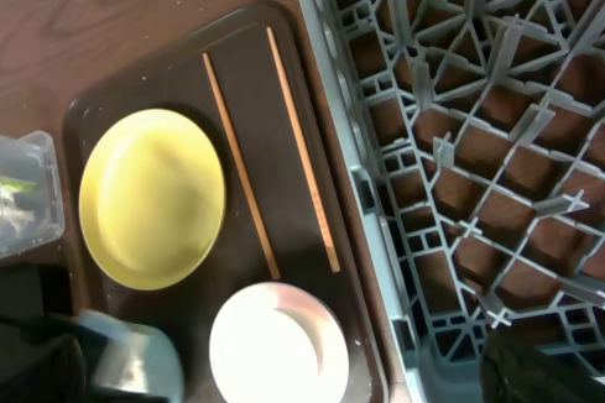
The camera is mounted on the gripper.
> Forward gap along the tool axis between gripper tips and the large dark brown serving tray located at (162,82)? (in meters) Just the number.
0.381
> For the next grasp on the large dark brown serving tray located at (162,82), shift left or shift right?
left
